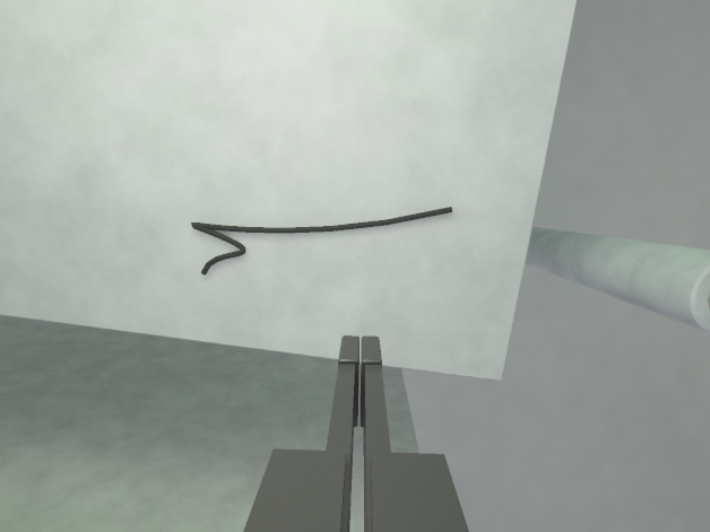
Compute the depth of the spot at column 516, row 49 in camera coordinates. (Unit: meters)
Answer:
0.404 m
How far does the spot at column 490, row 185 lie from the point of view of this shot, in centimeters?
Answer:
42.6 cm
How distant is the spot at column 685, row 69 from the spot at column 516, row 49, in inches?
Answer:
51.7 in
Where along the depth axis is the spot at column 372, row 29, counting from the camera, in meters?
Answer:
0.406 m
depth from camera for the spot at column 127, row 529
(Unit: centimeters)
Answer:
61.3 cm
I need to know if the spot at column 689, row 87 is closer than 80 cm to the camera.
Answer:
No
